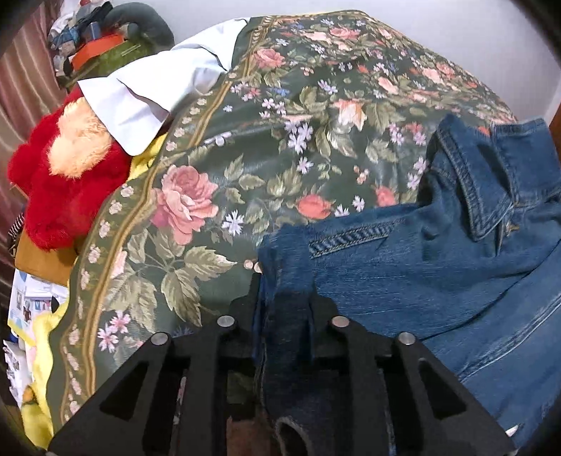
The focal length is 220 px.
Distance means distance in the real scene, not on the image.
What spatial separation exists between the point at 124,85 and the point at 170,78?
7.6cm

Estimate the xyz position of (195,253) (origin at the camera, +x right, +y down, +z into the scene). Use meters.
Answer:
(-0.050, 0.015, 0.122)

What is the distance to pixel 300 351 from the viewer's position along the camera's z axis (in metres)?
0.086

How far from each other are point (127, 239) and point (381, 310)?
0.154m

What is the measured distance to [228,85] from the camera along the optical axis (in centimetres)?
21.5

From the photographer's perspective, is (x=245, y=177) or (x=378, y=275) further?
(x=245, y=177)

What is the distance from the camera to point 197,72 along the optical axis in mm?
256

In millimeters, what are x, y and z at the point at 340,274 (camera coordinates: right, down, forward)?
(34, 26, 117)

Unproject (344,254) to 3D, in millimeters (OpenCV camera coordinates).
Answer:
(37, 15, 121)

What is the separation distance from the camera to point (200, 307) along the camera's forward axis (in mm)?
105

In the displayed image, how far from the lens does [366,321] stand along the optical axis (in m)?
0.104

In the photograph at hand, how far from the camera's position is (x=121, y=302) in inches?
3.46

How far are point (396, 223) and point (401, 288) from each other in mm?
43

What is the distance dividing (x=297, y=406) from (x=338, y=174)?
0.152m

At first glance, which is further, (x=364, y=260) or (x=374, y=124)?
(x=374, y=124)

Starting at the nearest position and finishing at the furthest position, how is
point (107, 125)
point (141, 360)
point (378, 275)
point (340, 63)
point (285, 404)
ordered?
1. point (141, 360)
2. point (285, 404)
3. point (378, 275)
4. point (107, 125)
5. point (340, 63)

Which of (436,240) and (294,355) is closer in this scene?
(294,355)

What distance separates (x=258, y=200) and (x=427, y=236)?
0.390ft

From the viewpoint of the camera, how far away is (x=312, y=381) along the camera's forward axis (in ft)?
0.269

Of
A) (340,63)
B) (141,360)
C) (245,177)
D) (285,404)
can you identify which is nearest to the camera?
(141,360)

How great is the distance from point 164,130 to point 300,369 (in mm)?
271

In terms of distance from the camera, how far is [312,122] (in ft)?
0.524

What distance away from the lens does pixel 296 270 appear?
10.6cm
